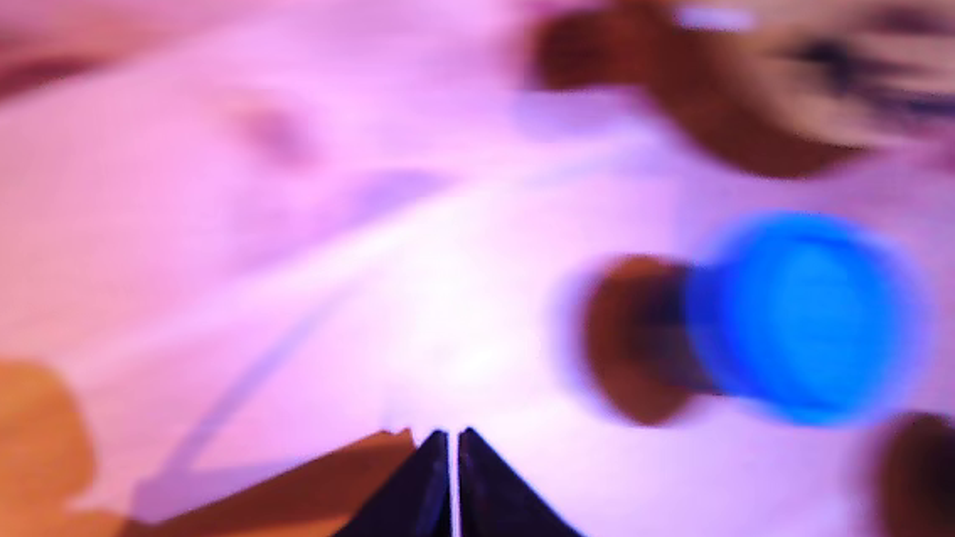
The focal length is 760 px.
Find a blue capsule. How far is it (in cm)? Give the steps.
Pixel: (795, 315)
Endpoints: (738, 238), (867, 407)
Span in the image = √((867 − 738)² + (407 − 238)²) = 213 px
Real span ≈ 3.7 cm
Depth = focal length × real span / span in the image = 760 × 3.7 / 213 = 13.2 cm
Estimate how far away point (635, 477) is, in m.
0.167
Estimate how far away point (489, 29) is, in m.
0.172
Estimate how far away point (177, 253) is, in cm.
15.1
